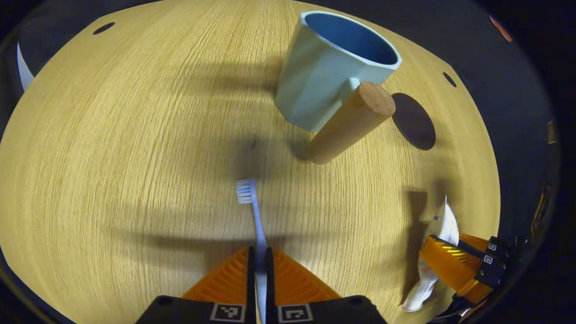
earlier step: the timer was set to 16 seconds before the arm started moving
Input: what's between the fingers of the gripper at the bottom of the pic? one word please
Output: toothbrush
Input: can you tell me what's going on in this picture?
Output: a gripper with orange fingers is over a toothbrush on a wooden table, with a light blue mug and a wooden cylinder nearby and another orange gripper holding something white on the right.
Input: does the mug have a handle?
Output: yes, it does
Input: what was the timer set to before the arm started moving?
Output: it was set to 16 seconds.
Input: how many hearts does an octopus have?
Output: three hearts
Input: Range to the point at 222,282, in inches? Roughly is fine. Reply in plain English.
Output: Close to 3 inches.
